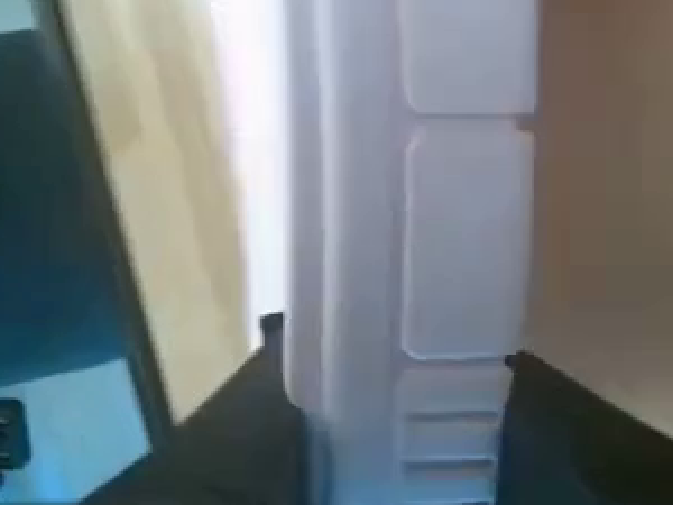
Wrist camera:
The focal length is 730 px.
sensor-to-surface at (137, 279) distance (inches):
11.4
sensor-to-surface at (140, 144) distance (inches):
10.3
sensor-to-surface at (137, 88) distance (inches):
9.9
sensor-to-surface at (613, 212) distance (inches):
4.6
sensor-to-surface at (364, 274) distance (inches):
3.1
sensor-to-surface at (660, 194) distance (inches):
4.3
